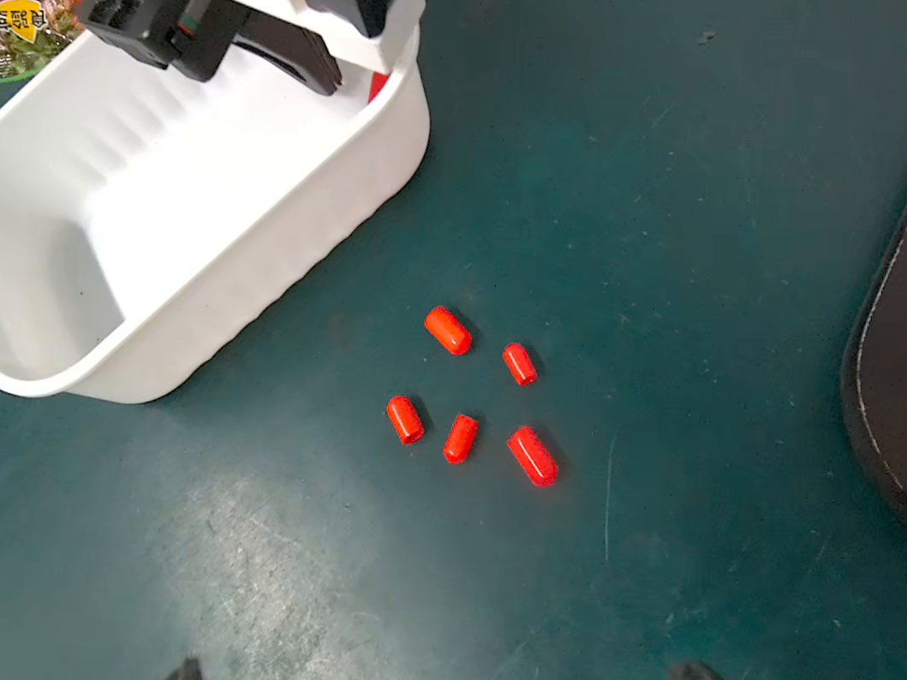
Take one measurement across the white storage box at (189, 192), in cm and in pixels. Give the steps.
Actual size ≈ 17.4 cm
Edges: (64, 51), (280, 294)
Size in the image = √((280 − 64)² + (294 − 51)²) = 325 px
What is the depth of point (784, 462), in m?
0.23
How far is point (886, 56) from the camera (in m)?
0.27
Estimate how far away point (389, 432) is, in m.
0.28
